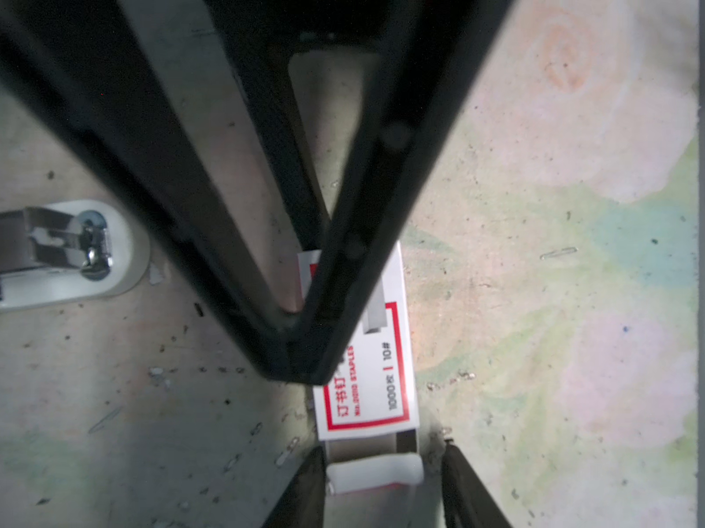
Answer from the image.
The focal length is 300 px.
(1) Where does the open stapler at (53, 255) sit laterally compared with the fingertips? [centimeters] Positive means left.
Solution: 8.4
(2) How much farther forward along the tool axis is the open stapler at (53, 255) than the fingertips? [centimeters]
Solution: 1.2
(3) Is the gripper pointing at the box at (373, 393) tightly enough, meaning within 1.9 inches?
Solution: Yes.
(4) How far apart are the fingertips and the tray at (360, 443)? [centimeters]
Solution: 0.9
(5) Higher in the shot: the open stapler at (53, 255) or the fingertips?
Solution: The open stapler at (53, 255).
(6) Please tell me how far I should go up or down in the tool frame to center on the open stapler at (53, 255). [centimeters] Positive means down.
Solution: -6.1
